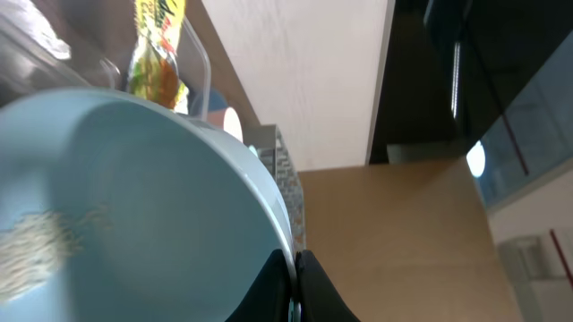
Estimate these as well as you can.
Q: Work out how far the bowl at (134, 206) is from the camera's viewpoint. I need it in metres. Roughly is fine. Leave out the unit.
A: 0.13
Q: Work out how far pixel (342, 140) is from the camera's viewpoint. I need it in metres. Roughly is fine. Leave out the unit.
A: 1.07
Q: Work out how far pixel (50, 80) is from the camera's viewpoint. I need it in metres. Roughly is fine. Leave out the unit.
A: 0.23
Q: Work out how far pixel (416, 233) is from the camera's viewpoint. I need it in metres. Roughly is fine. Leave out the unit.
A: 1.10
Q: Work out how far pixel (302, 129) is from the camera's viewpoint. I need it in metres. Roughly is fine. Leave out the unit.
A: 0.97
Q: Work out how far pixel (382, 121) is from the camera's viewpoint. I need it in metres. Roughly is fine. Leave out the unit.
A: 1.02
